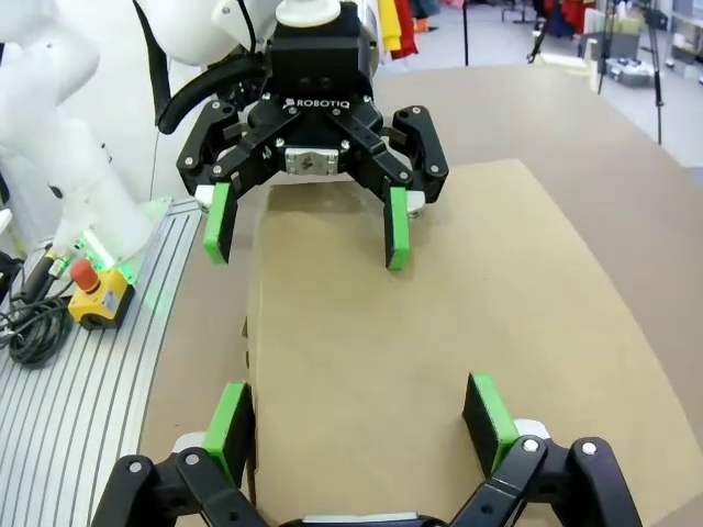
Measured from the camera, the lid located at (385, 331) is 6.8 inches away.
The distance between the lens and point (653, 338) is 9.1 inches.
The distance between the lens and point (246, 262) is 14.2 inches.
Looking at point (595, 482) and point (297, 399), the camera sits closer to point (595, 482).
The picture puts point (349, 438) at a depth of 5.3 inches.
